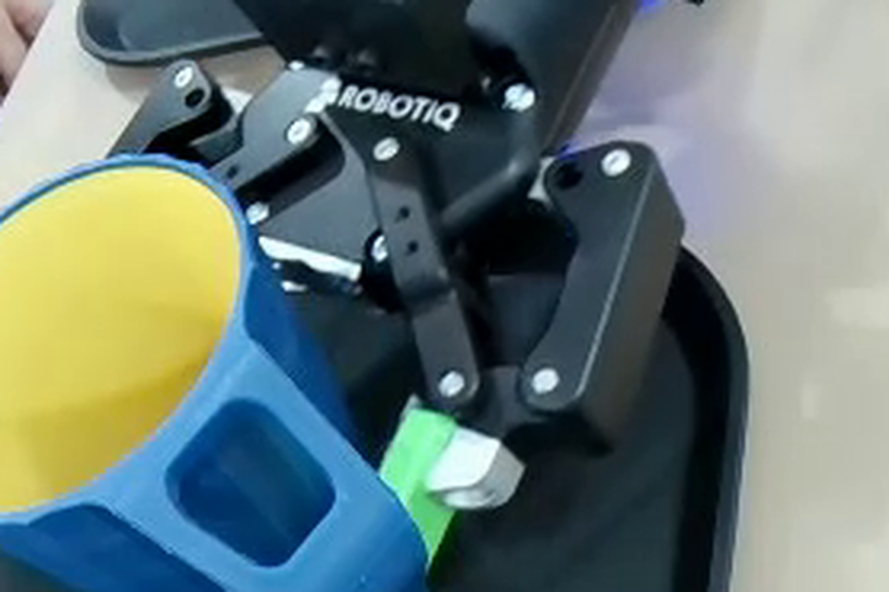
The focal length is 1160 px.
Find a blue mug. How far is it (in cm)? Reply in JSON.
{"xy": [113, 392], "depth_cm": 23.4}
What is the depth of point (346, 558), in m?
0.213
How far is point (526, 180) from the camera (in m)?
0.237
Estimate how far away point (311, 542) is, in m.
0.204
